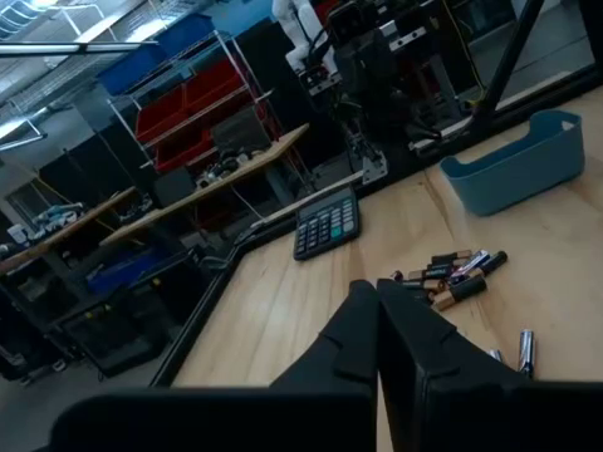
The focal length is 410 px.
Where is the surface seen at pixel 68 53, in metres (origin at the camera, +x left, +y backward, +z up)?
(2.145, -3.906, 1.595)

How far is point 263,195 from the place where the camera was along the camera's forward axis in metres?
3.487

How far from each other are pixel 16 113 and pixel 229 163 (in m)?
2.784

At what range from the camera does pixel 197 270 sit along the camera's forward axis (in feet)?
8.463

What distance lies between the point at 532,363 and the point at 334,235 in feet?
1.259

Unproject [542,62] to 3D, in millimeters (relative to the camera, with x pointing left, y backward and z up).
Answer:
(-2141, -3455, 1461)

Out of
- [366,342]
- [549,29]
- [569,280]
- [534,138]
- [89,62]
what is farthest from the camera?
[89,62]

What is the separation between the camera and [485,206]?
45.8cm

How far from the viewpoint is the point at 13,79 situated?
4174 millimetres

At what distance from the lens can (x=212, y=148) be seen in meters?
3.432

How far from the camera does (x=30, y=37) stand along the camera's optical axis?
3.969m

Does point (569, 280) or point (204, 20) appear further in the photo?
point (204, 20)

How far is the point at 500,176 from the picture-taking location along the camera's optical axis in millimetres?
438

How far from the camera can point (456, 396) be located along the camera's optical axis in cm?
5.0

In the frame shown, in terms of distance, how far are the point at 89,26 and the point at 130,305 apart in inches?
109.29

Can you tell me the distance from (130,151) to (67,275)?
133.0 cm

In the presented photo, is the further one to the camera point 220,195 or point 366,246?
point 220,195

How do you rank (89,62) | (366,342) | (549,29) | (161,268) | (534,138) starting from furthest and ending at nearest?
(89,62), (549,29), (161,268), (534,138), (366,342)

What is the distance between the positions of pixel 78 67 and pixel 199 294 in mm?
2917

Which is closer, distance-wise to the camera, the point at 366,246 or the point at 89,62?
the point at 366,246

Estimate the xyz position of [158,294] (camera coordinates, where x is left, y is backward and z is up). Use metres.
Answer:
(0.890, -2.617, -0.431)

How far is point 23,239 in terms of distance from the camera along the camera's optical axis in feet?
11.736

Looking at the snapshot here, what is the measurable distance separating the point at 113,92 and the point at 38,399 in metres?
2.616
